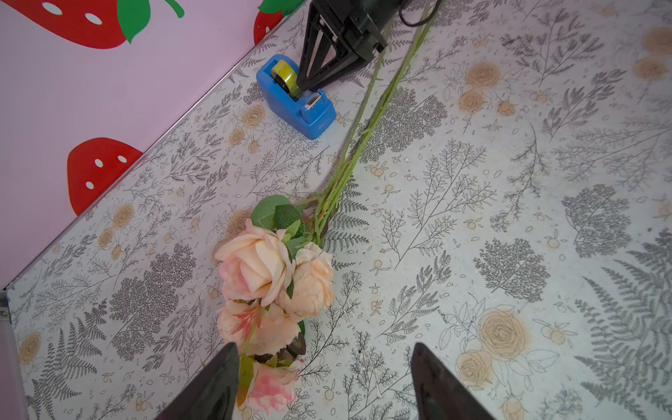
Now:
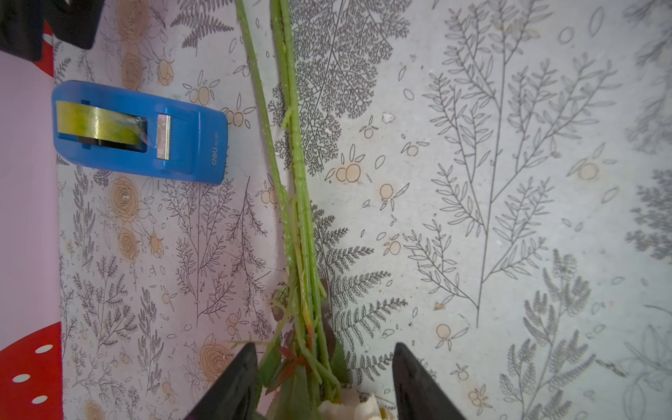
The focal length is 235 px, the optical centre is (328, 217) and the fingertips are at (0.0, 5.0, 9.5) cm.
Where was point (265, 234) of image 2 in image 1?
[319, 174]
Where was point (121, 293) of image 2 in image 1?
[210, 157]
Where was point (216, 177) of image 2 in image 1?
[314, 135]
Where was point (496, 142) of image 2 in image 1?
[443, 194]
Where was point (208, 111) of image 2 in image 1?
[332, 107]
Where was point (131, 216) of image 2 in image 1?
[251, 125]
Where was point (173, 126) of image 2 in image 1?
[318, 101]
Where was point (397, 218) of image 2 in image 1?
[386, 201]
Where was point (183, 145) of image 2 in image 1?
[314, 111]
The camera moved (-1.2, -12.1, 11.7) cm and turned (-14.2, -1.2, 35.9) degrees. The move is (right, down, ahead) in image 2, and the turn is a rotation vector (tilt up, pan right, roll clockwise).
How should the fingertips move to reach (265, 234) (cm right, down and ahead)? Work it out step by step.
In image 1: (319, 174)
Lens distortion: small
With the camera's turn undone = (319, 174) rotated by (14.2, 1.2, -35.9) degrees = (279, 127)
Shift in y = 127 - 234 = -107 px
Pixels from centre = 127 - 217 = -90 px
Depth = (focal length × move down - pixels from centre × move ahead) / shift = (235 × (-12.1) - (-90) × 11.7) / (-107) = (-2843.5 - (-1053)) / (-107) = -1790.5 / (-107) = 16.7 cm
Right of the camera = (x - centre x) × depth / focal length = (265 - 328) × 16.7 / 235 = -4.5 cm
Down from the camera = (y - centre y) × depth / focal length = (234 - 217) × 16.7 / 235 = 1.2 cm
Offset = (right, down, depth) - fingertips = (-4.5, 1.2, 16.7) - (0.0, 5.0, 9.5) = (-4.5, -3.8, 7.2) cm
Would closing now pinch that exact spot? no
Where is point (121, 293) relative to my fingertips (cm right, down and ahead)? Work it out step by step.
In image 1: (210, 157)
Lens distortion: small, but non-square pixels can throw off triangulation
Depth by eye ≈ 23.7 cm
Right of the camera ≈ -20.8 cm
Down from the camera ≈ 7.1 cm
Offset = (right, down, depth) - fingertips = (-20.8, 7.1, 23.7) - (0.0, 5.0, 9.5) = (-20.8, 2.1, 14.2) cm
Would closing now pinch that exact spot? no
